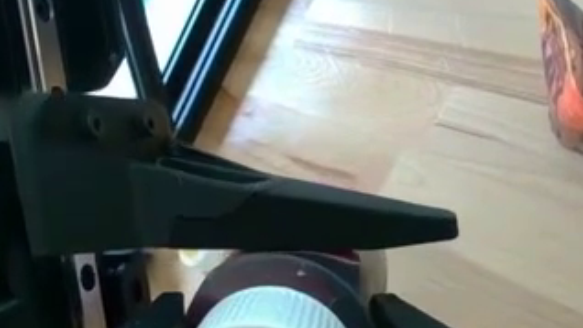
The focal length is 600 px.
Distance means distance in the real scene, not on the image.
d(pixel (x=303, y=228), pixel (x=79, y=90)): 81 millimetres
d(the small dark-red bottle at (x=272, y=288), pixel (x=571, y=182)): 273 millimetres
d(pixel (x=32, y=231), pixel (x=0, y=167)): 25 millimetres
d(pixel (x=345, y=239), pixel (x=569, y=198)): 246 millimetres
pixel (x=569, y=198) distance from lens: 320 millimetres
